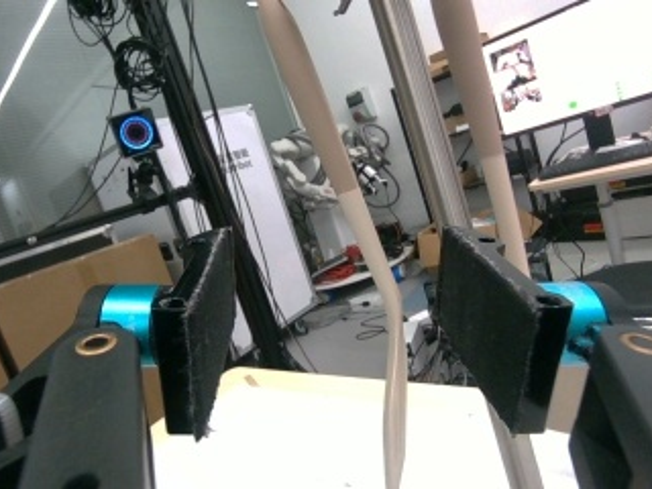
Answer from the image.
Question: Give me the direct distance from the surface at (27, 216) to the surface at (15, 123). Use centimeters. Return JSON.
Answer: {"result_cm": 53.8}

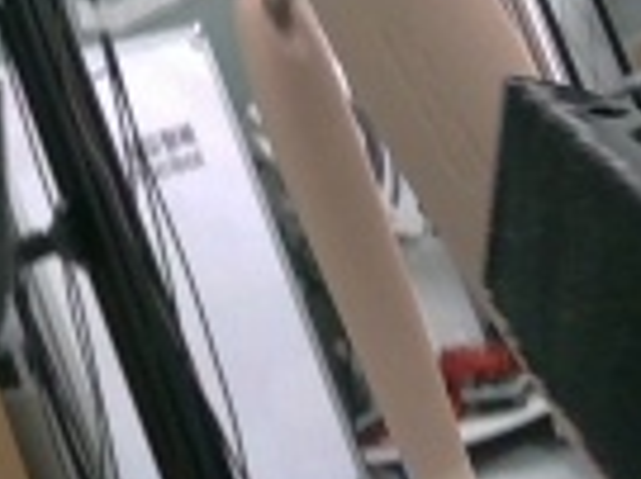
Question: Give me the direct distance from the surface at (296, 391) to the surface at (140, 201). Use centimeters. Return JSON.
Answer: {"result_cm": 116.9}

